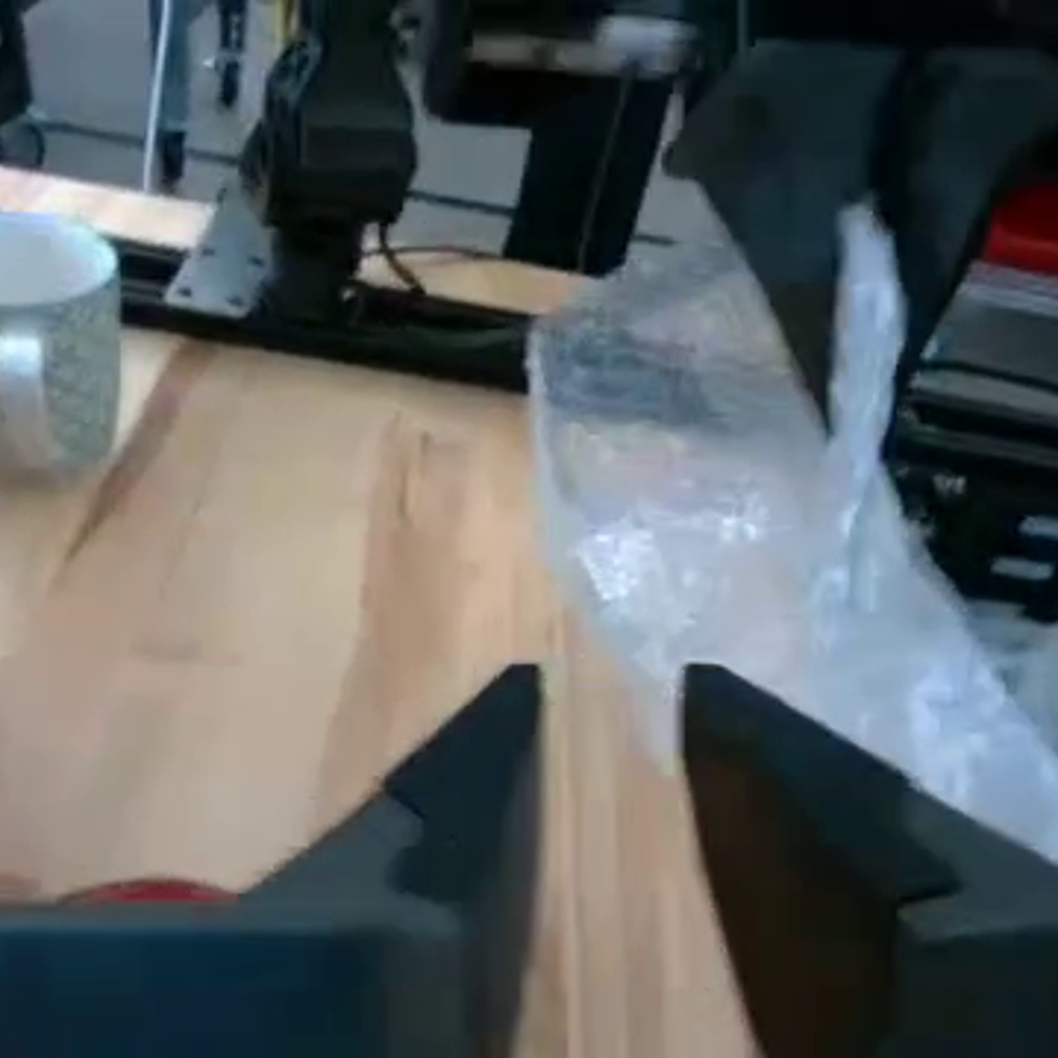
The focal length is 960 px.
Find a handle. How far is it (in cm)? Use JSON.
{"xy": [22, 357], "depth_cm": 39.9}
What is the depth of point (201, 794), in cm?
36.1
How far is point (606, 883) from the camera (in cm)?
36.9
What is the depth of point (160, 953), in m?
0.04
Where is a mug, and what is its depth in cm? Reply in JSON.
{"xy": [13, 274], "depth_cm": 42.9}
